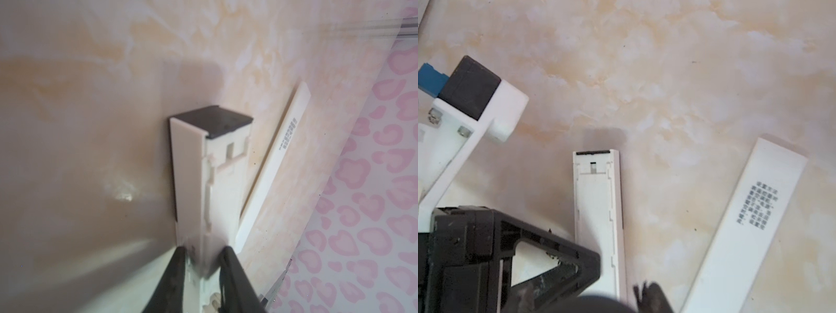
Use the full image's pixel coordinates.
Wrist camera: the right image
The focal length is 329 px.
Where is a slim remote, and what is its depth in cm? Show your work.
Position in the image: (598, 210)
Endpoints: (575, 228), (622, 225)
Size in the image = sqrt((622 - 575)**2 + (228 - 225)**2) = 47 px
Real size ~ 3.2 cm
Depth = focal length * real size / size in the image = 329 * 3.2 / 47 = 22.4 cm
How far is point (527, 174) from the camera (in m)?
0.262
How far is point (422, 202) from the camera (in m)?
0.160
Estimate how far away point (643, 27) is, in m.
0.247
